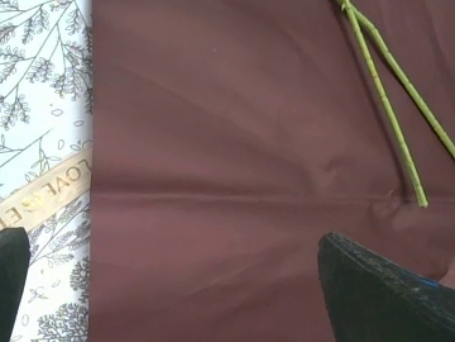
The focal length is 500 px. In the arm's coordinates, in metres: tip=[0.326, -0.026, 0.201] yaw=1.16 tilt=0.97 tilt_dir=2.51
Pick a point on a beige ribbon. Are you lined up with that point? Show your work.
Beige ribbon: pixel (43, 196)
Going straight down, the gripper lands at: (94, 224)
Gap right in the image ≈ -0.032 m
Gap up in the image ≈ 0.018 m
Image right, in the arm's axes = (cos(yaw), sin(yaw)) = (cos(1.16), sin(1.16)) = (0.399, 0.917)
Image up, in the arm's axes = (-sin(yaw), cos(yaw)) = (-0.917, 0.399)
Move = gap right · image right + gap up · image up = -0.032 · (0.399, 0.917) + 0.018 · (-0.917, 0.399) = (-0.029, -0.022) m
Target = tip + move = (0.326, -0.026) + (-0.029, -0.022) = (0.297, -0.048) m
Length of the move = √((-0.029)² + (-0.022)²) = 0.036 m
Lined up (within 0.02 m)? 0.036 ≥ 0.02, so no
